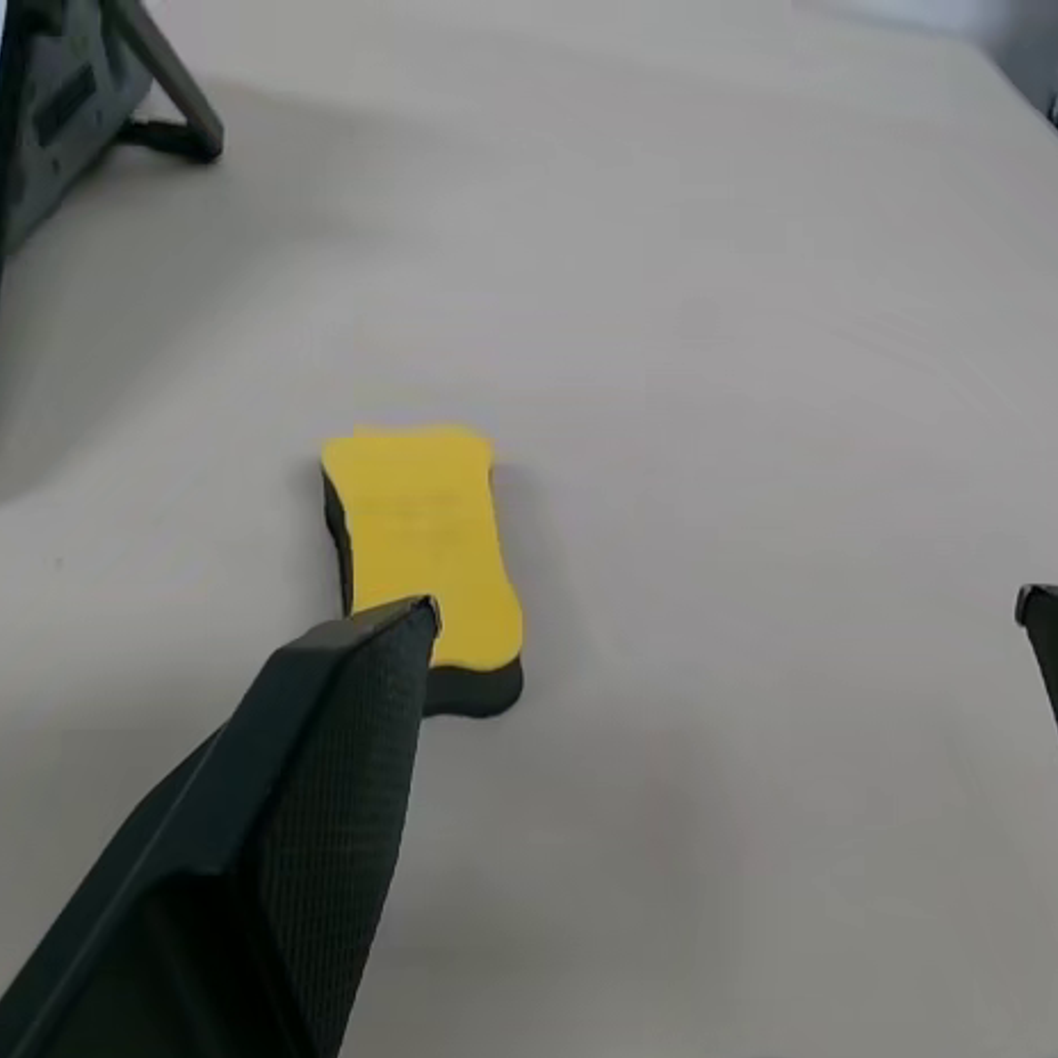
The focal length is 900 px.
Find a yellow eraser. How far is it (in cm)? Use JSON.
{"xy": [409, 491], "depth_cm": 18.5}
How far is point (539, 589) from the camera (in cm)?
18.7
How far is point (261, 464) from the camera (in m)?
0.197
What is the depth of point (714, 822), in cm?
15.5
